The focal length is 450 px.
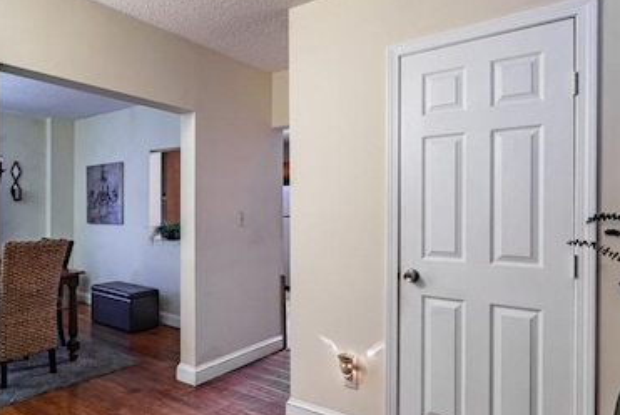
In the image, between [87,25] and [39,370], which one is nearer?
[87,25]

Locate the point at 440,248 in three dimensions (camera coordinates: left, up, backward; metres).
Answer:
(-0.60, -0.20, -2.32)

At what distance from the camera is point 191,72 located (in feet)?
10.4

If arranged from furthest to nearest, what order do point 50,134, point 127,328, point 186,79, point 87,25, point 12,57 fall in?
point 50,134 → point 127,328 → point 186,79 → point 87,25 → point 12,57

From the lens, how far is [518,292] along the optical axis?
2155mm

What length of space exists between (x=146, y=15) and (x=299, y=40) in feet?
3.22

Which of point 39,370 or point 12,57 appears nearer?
point 12,57

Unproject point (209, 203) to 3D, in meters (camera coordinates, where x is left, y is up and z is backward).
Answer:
(0.78, 0.03, -3.36)

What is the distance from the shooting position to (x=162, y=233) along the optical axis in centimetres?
477

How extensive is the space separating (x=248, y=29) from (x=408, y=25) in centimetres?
113

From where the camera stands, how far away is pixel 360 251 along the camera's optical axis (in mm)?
2533

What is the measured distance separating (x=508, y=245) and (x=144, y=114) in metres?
4.14

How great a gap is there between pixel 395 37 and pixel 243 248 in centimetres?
201

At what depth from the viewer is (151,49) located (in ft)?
9.41

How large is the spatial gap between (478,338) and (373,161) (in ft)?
3.24

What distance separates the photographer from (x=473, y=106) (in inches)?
88.1

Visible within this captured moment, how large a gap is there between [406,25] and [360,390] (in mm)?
1927

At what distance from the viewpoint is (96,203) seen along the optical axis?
18.2ft

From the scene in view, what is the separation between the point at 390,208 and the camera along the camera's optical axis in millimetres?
2425

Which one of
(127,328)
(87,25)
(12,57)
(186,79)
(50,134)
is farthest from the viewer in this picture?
(50,134)

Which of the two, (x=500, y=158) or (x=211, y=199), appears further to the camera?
(x=211, y=199)

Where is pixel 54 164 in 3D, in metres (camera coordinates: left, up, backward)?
(3.42, 0.57, -5.54)

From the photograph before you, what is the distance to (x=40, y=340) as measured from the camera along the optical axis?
118 inches
